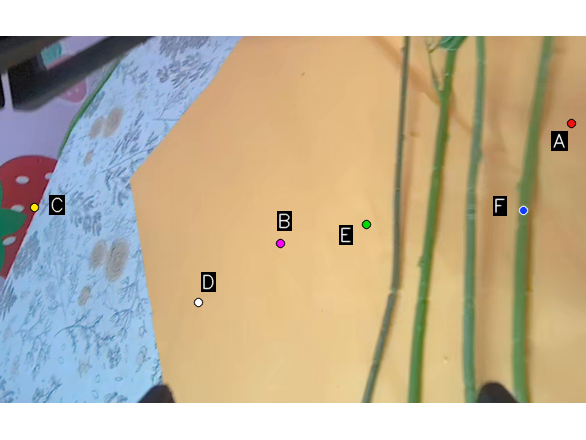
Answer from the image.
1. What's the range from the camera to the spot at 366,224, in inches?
It's about 11.4 inches away.
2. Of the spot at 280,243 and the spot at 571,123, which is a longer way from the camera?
The spot at 280,243, I'd say.
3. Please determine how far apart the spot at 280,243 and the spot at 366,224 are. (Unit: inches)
Best guess: 2.8 inches.
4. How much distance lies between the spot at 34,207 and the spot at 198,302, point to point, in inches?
Close to 18.1 inches.
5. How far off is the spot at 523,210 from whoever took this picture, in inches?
I'd estimate 8.7 inches.
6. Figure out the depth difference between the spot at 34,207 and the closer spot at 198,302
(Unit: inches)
It's 13.2 inches farther away.
